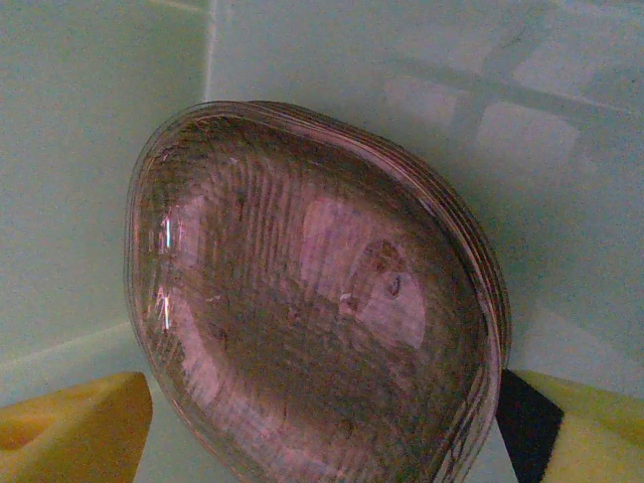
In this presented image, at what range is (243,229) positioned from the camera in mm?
148

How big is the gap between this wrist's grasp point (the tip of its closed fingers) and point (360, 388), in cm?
4.9

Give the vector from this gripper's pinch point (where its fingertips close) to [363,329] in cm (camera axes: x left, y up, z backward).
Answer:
(-1.4, 0.7, -3.7)

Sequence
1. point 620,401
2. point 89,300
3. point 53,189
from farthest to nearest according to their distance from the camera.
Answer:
point 89,300, point 53,189, point 620,401

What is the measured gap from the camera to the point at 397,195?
0.10 metres

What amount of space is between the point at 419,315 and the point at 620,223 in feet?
0.19

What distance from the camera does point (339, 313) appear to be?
0.14 m

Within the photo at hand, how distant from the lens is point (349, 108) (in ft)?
0.46

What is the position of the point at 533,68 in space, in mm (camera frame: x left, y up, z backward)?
(-57, 46, -104)

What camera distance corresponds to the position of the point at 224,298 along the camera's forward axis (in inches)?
6.40

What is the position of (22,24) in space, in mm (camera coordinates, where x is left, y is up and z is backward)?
(88, 66, -118)

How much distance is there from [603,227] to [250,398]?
139 millimetres

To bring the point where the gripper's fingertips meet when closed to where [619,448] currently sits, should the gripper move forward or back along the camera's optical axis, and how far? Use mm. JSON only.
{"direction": "back", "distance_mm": 34}

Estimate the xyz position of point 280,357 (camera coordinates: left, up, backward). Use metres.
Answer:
(0.015, -0.046, -0.157)

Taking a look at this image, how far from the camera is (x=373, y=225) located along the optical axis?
0.12 metres

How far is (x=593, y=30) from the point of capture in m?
0.10

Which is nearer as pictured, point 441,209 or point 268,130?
point 441,209

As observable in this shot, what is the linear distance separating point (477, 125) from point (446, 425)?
0.09m

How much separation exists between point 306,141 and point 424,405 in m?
0.09

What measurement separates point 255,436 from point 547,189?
14.2cm

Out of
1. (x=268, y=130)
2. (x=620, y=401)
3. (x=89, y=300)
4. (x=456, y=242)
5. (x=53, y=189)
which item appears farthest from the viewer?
(x=89, y=300)

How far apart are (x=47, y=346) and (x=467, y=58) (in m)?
0.19

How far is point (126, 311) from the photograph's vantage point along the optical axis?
0.607ft

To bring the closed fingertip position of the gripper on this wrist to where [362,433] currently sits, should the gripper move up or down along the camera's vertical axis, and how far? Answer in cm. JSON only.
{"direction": "down", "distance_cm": 3.2}

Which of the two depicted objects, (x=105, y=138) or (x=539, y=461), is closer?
(x=539, y=461)

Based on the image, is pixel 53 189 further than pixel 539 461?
Yes

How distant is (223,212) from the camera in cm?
14.8
